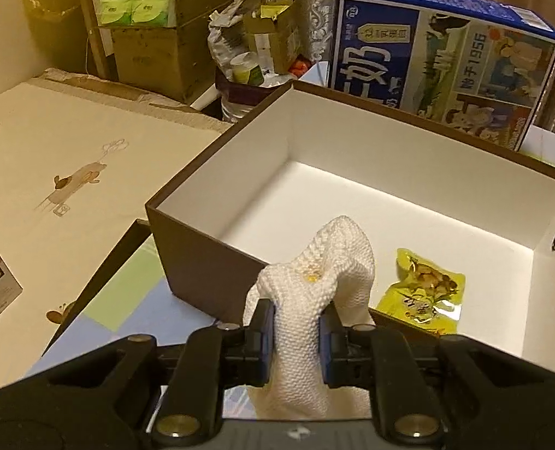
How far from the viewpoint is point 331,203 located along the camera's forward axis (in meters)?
0.471

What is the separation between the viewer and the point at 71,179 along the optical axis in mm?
918

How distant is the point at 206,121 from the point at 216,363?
3.497 feet

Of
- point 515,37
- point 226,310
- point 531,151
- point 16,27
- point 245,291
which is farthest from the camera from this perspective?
point 16,27

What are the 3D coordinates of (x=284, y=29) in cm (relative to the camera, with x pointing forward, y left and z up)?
(109.2, -1.5, 57.0)

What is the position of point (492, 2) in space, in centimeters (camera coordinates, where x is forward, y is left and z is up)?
(40.7, -27.0, 28.2)

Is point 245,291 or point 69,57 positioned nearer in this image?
point 245,291

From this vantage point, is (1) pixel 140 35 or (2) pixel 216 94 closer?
(1) pixel 140 35

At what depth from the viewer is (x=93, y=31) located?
1155mm

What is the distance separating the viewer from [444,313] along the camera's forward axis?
35.3 centimetres

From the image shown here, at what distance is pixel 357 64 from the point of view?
0.440 metres

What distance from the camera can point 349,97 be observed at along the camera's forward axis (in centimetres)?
42.1

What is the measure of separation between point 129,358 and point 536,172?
414 millimetres

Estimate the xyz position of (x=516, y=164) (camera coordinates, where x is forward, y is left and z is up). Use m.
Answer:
(0.366, -0.246, 0.061)

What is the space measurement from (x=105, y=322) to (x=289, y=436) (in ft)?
1.125

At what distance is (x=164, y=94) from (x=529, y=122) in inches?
41.78

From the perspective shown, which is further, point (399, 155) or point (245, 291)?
point (399, 155)

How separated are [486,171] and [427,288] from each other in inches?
5.63

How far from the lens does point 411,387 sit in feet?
0.234

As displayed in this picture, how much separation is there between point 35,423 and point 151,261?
364mm

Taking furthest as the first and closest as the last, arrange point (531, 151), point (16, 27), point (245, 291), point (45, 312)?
1. point (16, 27)
2. point (45, 312)
3. point (531, 151)
4. point (245, 291)

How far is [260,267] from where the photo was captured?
0.876 feet

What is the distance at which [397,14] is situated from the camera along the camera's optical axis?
385 mm
